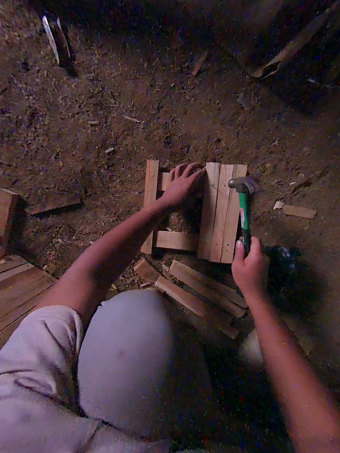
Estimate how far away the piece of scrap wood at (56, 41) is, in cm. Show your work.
Endpoints: (44, 15), (63, 66)
Real span ≈ 15.5 cm
Span in the image = √((63 − 44)² + (66 − 15)²) = 54 px
Focal length ≈ 160 px
Distance from the camera = focal length × real span ÷ span in the image = 160 × 15.5 ÷ 54 = 45.9 cm
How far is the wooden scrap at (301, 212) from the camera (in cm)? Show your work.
Endpoints: (282, 208), (316, 214)
Real span ≈ 10.2 cm
Span in the image = √((316 − 282)² + (214 − 208)²) = 35 px
Distance from the camera = focal length × real span ÷ span in the image = 160 × 10.2 ÷ 35 = 46.6 cm
